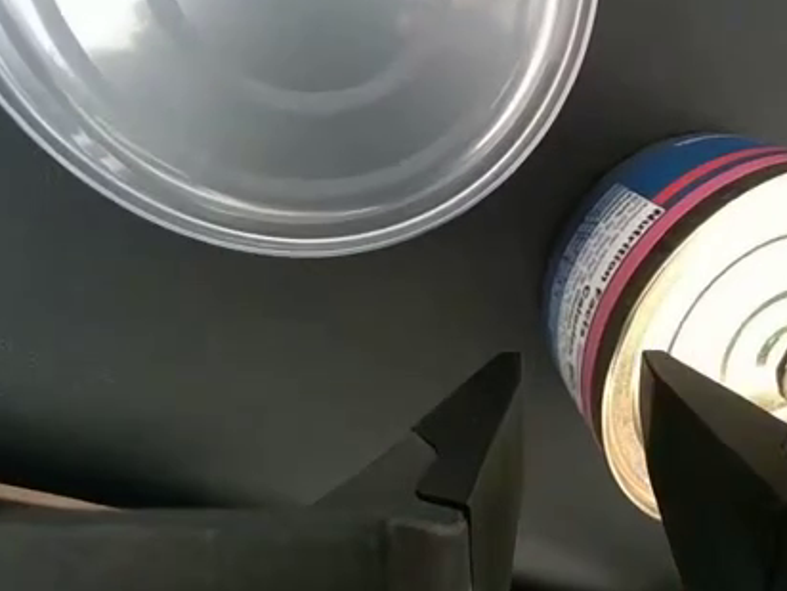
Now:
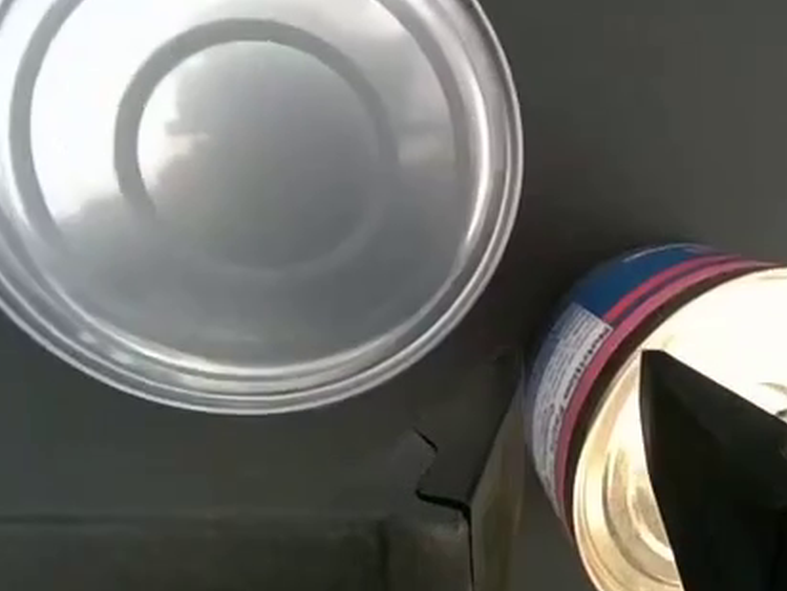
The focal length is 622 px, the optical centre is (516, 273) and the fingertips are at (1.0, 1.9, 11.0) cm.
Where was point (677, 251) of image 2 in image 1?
[734, 140]
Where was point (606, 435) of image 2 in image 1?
[645, 324]
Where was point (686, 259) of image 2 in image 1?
[746, 147]
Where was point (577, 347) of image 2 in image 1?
[621, 228]
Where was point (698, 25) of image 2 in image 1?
out of view
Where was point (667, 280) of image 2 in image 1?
[727, 164]
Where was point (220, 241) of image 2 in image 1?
[243, 59]
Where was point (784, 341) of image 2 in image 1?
out of view
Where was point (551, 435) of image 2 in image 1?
[582, 318]
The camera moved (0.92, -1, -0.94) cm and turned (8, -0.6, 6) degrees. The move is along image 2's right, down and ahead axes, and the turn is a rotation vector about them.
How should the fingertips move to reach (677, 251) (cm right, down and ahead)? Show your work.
In image 1: (734, 140)
Lens distortion: small
Without the rotation = (734, 140) rotated by (-8, 0.6, -6) degrees = (726, 206)
Shift in x = 726 - 677 = 49 px
Pixels from centre = 726 - 516 = 210 px
Depth = (focal length * move right - pixels from centre * move ahead) / shift = (622 * 0.92 - 210 * (-0.94)) / 49 = (572.24 - (-197.4)) / 49 = 769.64 / 49 = 15.7 cm
Right of the camera = (x - centre x) * depth / focal length = (677 - 516) * 15.7 / 622 = 4.1 cm
Down from the camera = (y - centre y) * depth / focal length = (251 - 273) * 15.7 / 622 = -0.6 cm
Offset = (right, down, depth) - fingertips = (4.1, -0.6, 15.7) - (1.0, 1.9, 11.0) = (3.1, -2.5, 4.7) cm
Would the fingertips close on that exact spot? no
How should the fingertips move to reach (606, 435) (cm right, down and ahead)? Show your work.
In image 1: (645, 324)
Lens distortion: small
Without the rotation = (645, 324) rotated by (-8, 0.6, -6) degrees = (664, 399)
Shift in x = 664 - 606 = 58 px
Pixels from centre = 664 - 516 = 148 px
Depth = (focal length * move right - pixels from centre * move ahead) / shift = (622 * 0.92 - 148 * (-0.94)) / 58 = (572.24 - (-139.12)) / 58 = 711.36 / 58 = 12.3 cm
Right of the camera = (x - centre x) * depth / focal length = (606 - 516) * 12.3 / 622 = 1.8 cm
Down from the camera = (y - centre y) * depth / focal length = (435 - 273) * 12.3 / 622 = 3.2 cm
Offset = (right, down, depth) - fingertips = (1.8, 3.2, 12.3) - (1.0, 1.9, 11.0) = (0.8, 1.3, 1.3) cm
Would the fingertips close on that exact spot? maybe
